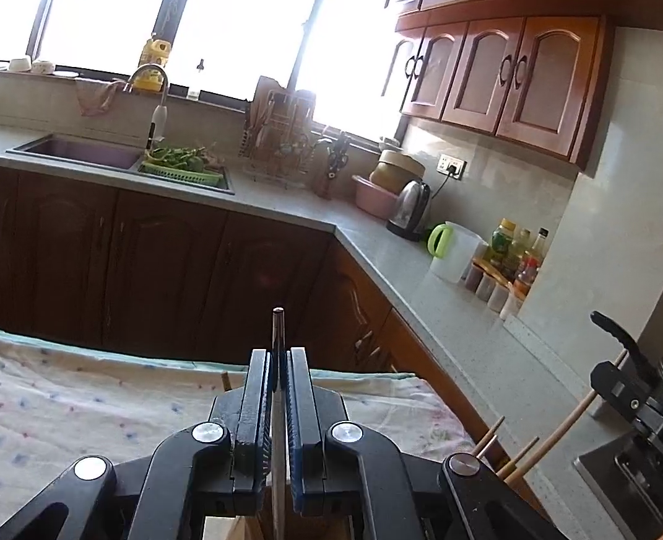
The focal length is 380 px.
Query: Pick the farther one: the dish rack located at <280, 134> or the grey L-shaped counter located at <447, 314>.
Result: the dish rack
Query: Can you tell how far the cloth-covered table located at <14, 444> is from the camera? Give it in inches. No need to be exact. Write numbers in words.
Result: ten inches
Query: More than 20 inches between the camera and the jug located at <454, 252>? Yes or no?
Result: yes
Query: Of the two, the surface at <188, 309> and the surface at <215, 512>, which one is farther back?
Result: the surface at <188, 309>
Query: From this vantage point, how far off is the kettle located at <410, 209>? Give it in inches. No need to be exact. Write numbers in words.
Result: fifty-six inches
Query: Depth of the sink located at <76, 150> from the viewer? Give it in inches. No need to be exact. Write numbers in words.
Result: forty-nine inches
Query: What's the depth of the surface at <480, 44> in this frame? Give it in inches. No need to be exact. Write numbers in words.
Result: forty-three inches
